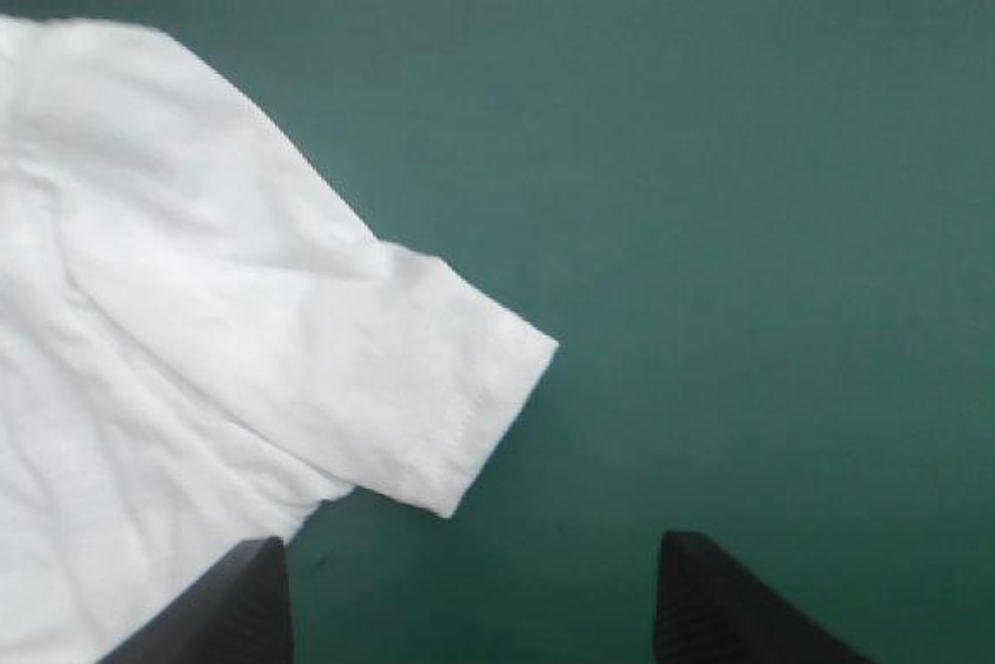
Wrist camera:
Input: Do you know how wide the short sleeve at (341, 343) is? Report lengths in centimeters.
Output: 7.3
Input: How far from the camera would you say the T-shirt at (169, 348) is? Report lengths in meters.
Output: 0.254
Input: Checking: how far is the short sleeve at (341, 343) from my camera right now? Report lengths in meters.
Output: 0.252
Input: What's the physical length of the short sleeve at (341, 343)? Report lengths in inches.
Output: 6.8
